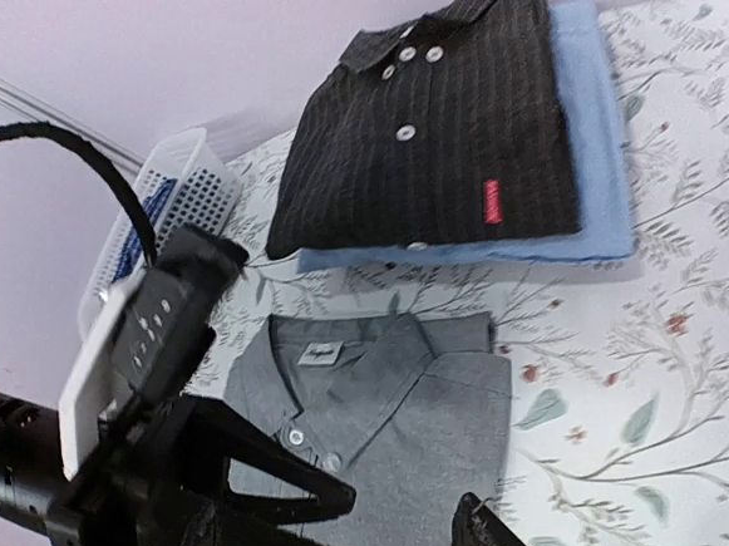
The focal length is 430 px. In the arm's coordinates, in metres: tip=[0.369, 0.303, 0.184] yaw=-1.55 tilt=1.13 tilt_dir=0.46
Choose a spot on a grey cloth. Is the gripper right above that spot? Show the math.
Grey cloth: at (407, 417)
Spot straight below the gripper: (543, 499)
Gap right in the image ≈ -0.088 m
Gap up in the image ≈ 0.072 m
Image right, in the arm's axes = (cos(yaw), sin(yaw)) = (cos(-1.55), sin(-1.55)) = (0.021, -1.000)
Image up, in the arm's axes = (-sin(yaw), cos(yaw)) = (1.000, 0.021)
Move = gap right * image right + gap up * image up = -0.088 * (0.021, -1.000) + 0.072 * (1.000, 0.021) = (0.070, 0.090) m
New position = tip + move = (0.369, 0.303) + (0.070, 0.090) = (0.439, 0.393) m
Length of the move = sqrt(0.070^2 + 0.090^2) = 0.114 m
Lined up (within 0.02 m)? 0.114 >= 0.02, so no
